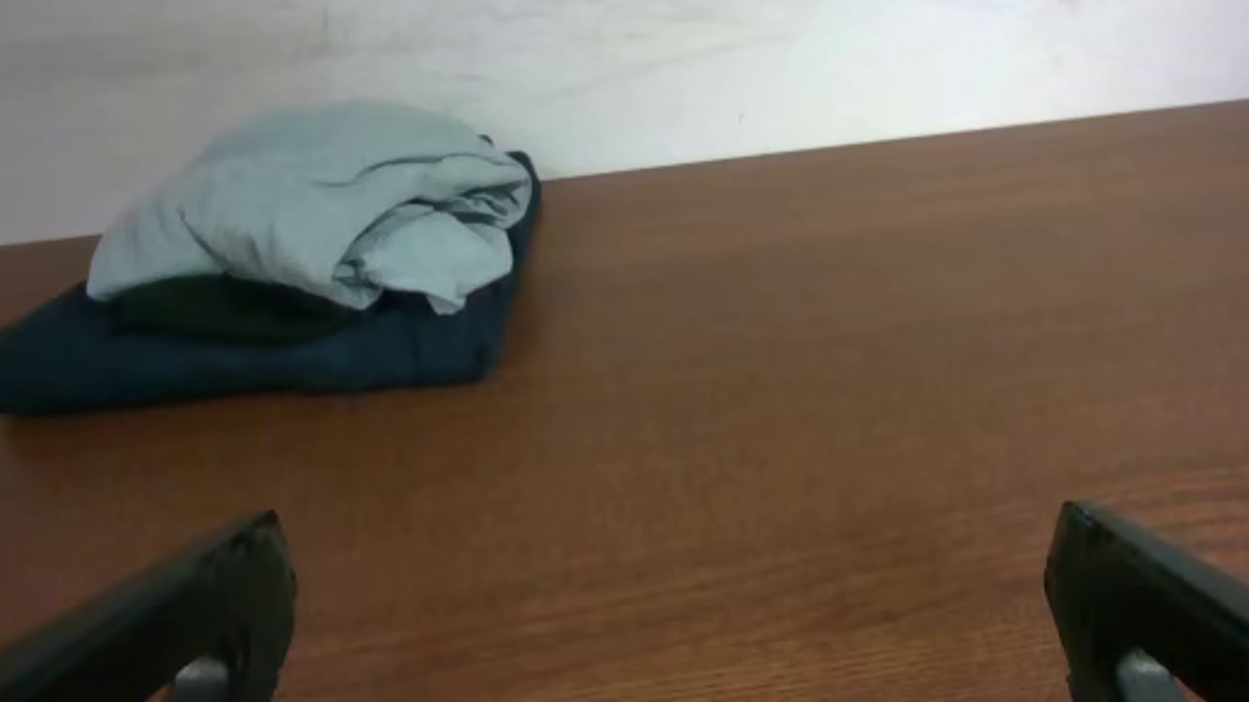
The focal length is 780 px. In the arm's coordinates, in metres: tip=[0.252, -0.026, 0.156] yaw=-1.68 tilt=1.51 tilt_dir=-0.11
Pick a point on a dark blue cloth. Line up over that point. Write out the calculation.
Dark blue cloth: pixel (61, 364)
Where the gripper would land: below the image
Gap right in the image ≈ -0.309 m
Gap up in the image ≈ 0.239 m
Image right, in the arm's axes = (cos(yaw), sin(yaw)) = (cos(-1.68), sin(-1.68)) = (-0.109, -0.994)
Image up, in the arm's axes = (-sin(yaw), cos(yaw)) = (0.994, -0.109)
Move = gap right · image right + gap up · image up = -0.309 · (-0.109, -0.994) + 0.239 · (0.994, -0.109) = (0.271, 0.281) m
Target = tip + move = (0.252, -0.026) + (0.271, 0.281) = (0.523, 0.255) m
Distance to move = √(0.271² + 0.281²) = 0.390 m
Already lined up (within 0.02 m)? 0.390 ≥ 0.02, so no
